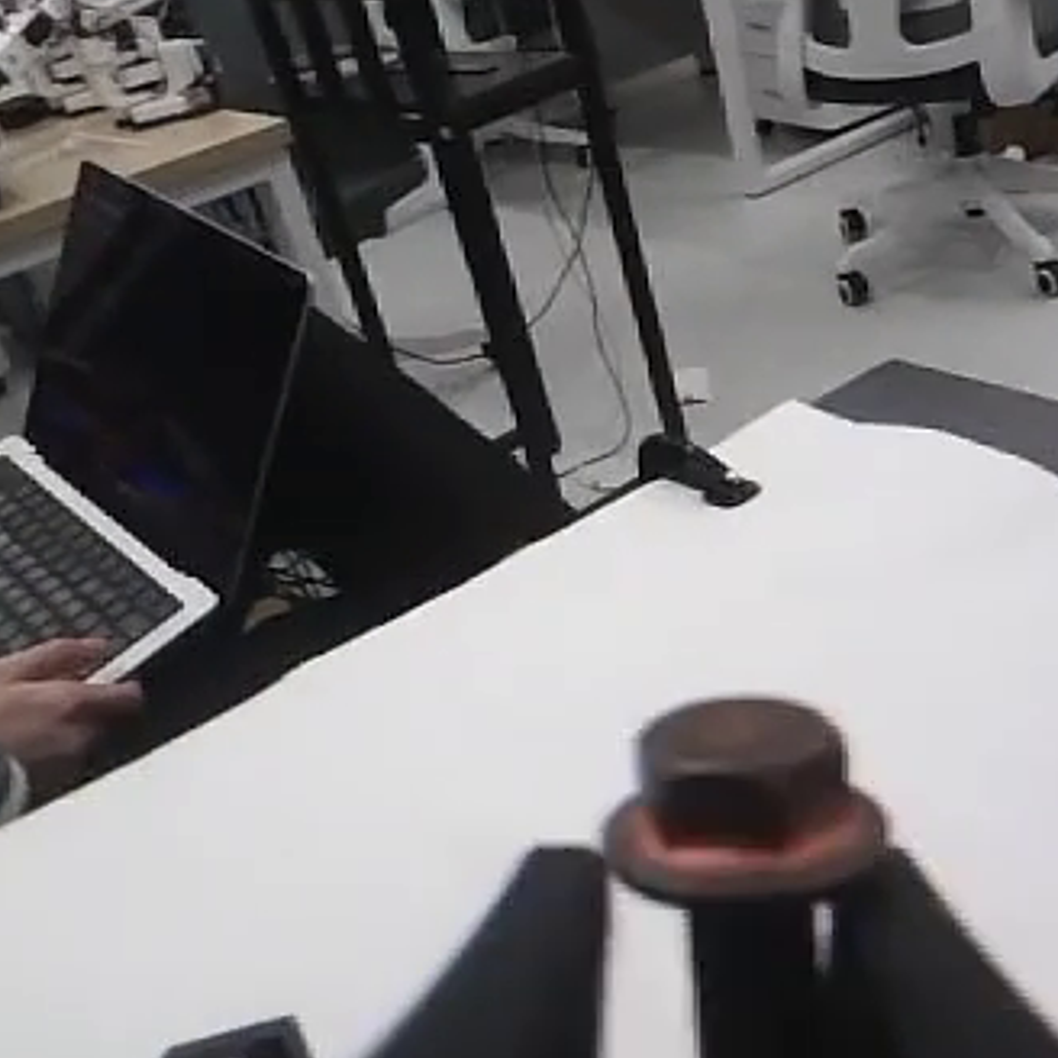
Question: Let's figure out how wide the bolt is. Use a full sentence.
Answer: A gripper closing on the bolt needs an opening of about 1.5 centimetres.

